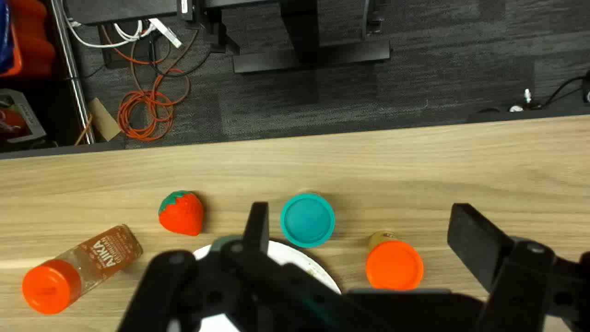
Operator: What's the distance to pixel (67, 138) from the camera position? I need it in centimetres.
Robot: 140.4 centimetres.
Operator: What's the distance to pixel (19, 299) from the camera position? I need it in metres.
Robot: 0.410 metres.
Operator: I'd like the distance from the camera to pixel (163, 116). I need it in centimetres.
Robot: 145.3 centimetres.
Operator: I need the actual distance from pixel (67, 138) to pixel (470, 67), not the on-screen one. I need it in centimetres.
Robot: 164.6 centimetres.
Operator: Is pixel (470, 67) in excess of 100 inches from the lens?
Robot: No.
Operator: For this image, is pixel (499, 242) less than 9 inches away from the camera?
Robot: Yes.
